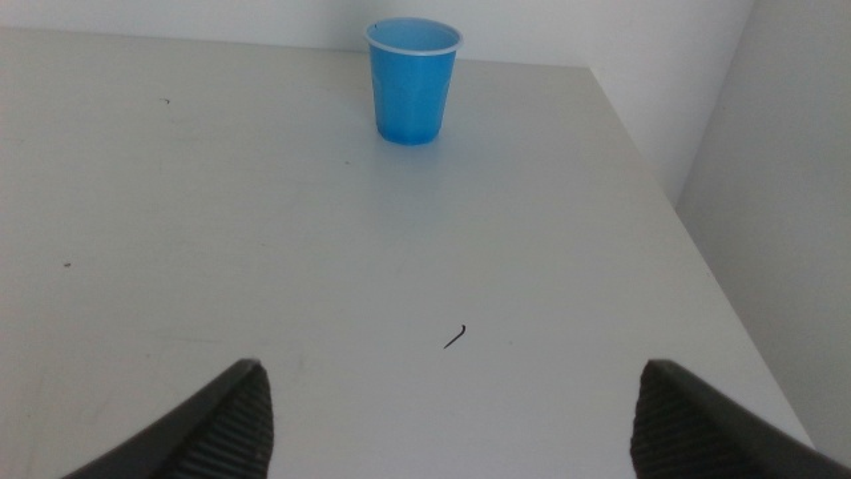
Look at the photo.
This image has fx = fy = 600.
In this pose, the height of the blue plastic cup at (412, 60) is 7.6 centimeters.
